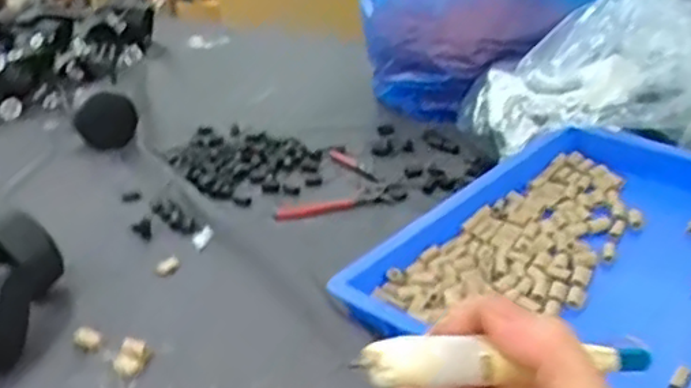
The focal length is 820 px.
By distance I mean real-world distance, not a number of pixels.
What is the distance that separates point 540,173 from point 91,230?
0.45 m

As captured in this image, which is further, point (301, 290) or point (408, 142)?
point (408, 142)

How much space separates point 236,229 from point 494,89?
34.3 cm

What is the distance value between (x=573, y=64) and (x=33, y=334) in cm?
60.6

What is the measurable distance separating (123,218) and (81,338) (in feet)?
0.72

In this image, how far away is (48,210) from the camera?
846 mm

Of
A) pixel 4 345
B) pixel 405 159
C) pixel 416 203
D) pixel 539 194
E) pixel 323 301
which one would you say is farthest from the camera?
pixel 405 159

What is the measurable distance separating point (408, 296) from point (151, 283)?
0.23m

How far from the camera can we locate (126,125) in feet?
3.28

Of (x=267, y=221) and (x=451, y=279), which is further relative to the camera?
(x=267, y=221)

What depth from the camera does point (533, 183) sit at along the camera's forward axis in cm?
78.3

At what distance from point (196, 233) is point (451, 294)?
0.27 meters

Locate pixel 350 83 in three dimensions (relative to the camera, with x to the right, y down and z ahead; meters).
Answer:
(0.007, -0.151, 1.116)

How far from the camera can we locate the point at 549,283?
0.65m

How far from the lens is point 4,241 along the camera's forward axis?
0.66 metres

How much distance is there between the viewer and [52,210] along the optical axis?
2.774ft

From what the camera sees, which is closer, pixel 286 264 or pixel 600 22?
pixel 286 264

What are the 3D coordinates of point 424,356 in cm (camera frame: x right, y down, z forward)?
(2.5, 5.2, 26.0)

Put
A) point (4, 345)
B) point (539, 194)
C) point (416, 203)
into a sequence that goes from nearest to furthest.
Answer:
point (4, 345), point (539, 194), point (416, 203)

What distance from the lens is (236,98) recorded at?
48.18 inches

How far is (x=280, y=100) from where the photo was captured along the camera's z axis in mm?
1182

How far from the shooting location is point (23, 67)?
1118 mm

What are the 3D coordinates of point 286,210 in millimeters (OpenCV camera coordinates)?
(-59, 16, 823)
